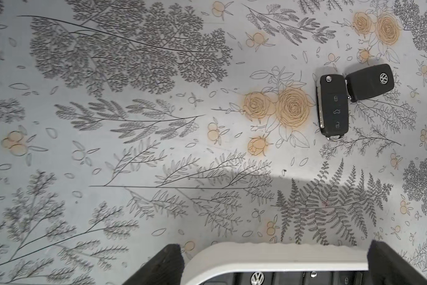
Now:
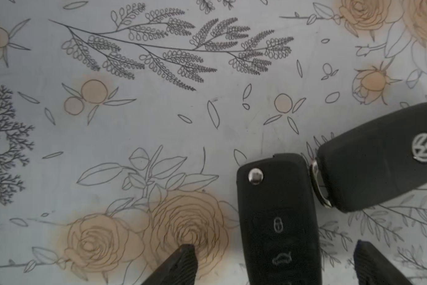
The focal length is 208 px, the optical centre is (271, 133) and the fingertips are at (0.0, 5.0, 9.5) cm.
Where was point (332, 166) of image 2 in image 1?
[352, 80]
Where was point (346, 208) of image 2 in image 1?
[356, 99]
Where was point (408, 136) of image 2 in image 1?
[378, 73]
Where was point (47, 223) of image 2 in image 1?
[236, 93]
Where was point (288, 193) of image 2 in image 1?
[339, 87]
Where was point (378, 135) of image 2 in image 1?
[368, 71]
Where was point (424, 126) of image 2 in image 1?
[383, 71]
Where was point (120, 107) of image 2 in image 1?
[269, 47]
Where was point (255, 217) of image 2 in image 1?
[327, 95]
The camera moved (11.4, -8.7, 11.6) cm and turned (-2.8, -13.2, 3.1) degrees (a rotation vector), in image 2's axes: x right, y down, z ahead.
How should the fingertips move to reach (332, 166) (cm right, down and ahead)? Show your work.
Same point in image 1: (352, 80)
Lens distortion: small, but non-square pixels can throw off triangulation
Depth ≈ 9.1 cm
Right of the camera ≈ 2.6 cm
Down from the camera ≈ 1.3 cm
Offset = (right, down, depth) - fingertips = (2.6, 1.3, 9.1) - (0.0, 5.0, 9.5) = (2.6, -3.7, -0.4) cm
If I closed now, would that point be between the fingertips? no
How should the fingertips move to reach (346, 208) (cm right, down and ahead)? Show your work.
Same point in image 1: (356, 99)
Lens distortion: small, but non-square pixels can throw off triangulation
Depth ≈ 9.3 cm
Right of the camera ≈ 3.3 cm
Down from the camera ≈ 3.1 cm
Offset = (right, down, depth) - fingertips = (3.3, 3.1, 9.3) - (0.0, 5.0, 9.5) = (3.3, -1.9, -0.2) cm
If I closed now, would that point be between the fingertips? no
